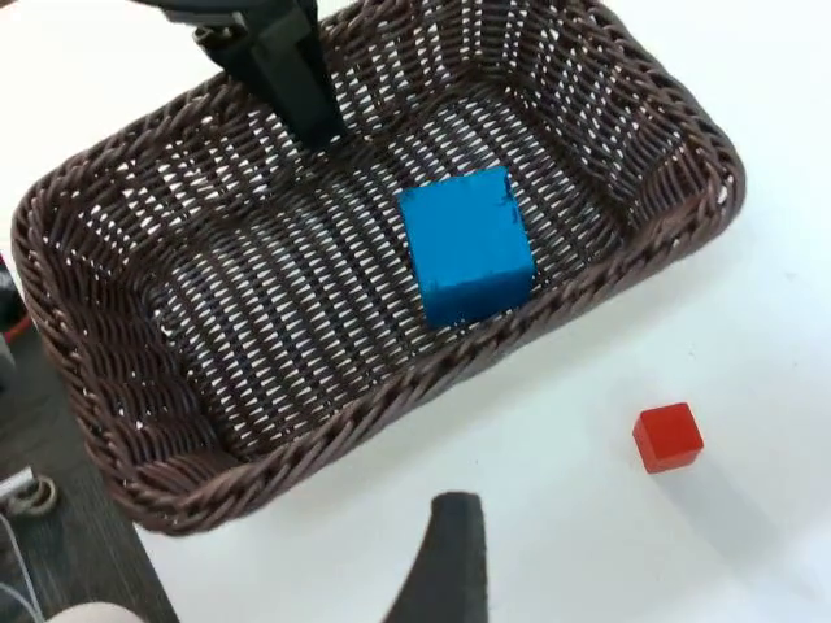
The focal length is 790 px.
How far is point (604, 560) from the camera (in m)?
0.446
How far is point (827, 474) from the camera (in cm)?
46.1
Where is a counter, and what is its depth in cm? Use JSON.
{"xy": [727, 326], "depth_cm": 51.1}
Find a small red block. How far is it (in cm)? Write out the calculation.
Location: (669, 438)
Opposite edges: (660, 406), (675, 469)
Apparent span = sqrt((675 - 660)**2 + (469 - 406)**2) = 65 px
Real span ~ 3.8 cm
Distance from the camera = focal length * real span / apparent span = 790 * 3.8 / 65 = 46.2 cm
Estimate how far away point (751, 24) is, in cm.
63.6
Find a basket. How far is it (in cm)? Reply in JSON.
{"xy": [118, 430], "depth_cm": 36.1}
